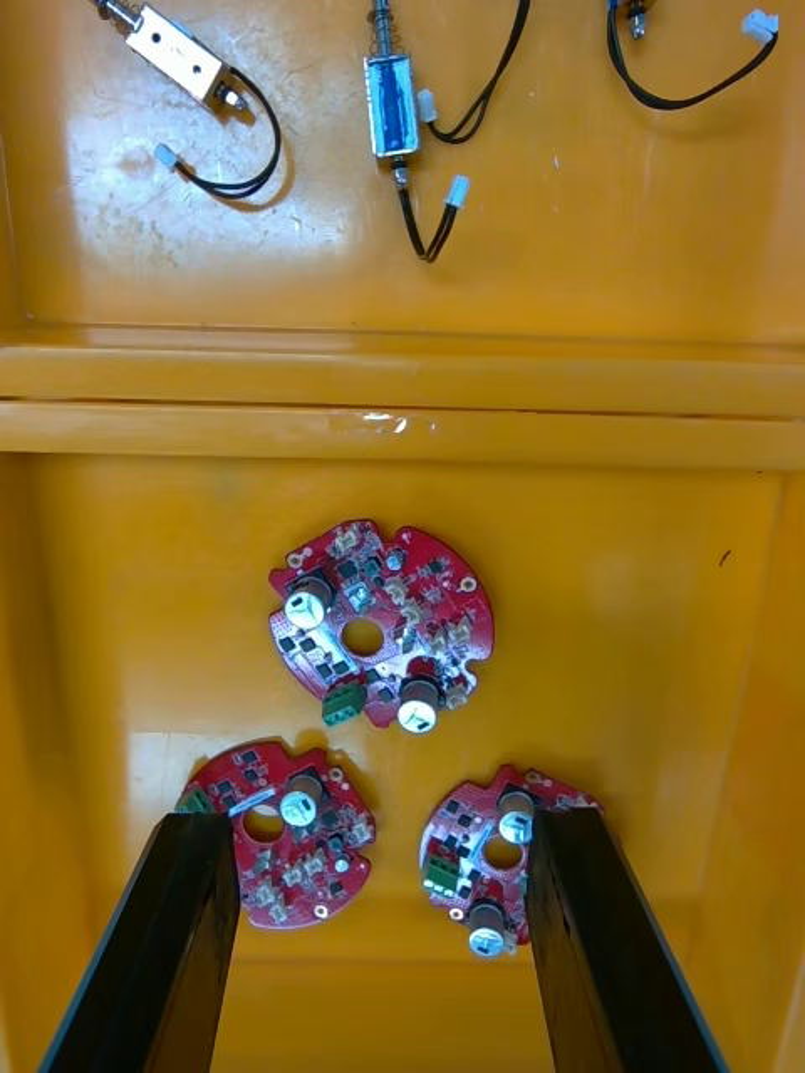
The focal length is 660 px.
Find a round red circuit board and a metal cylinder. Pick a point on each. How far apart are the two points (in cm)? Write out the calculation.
Round red circuit board: at (453, 865), depth ≈ 30.4 cm
Metal cylinder: at (487, 929), depth ≈ 29.5 cm
Difference in the image plane ≈ 2.9 cm
Depth difference = 30.4 - 29.5 = 0.9 cm
Straight-line distance = sqrt(difference in the image plane^2 + depth difference^2) = sqrt(2.9^2 + 0.9^2) = 3.0 cm
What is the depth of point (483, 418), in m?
0.190
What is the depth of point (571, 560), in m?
0.269
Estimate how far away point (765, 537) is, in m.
0.267
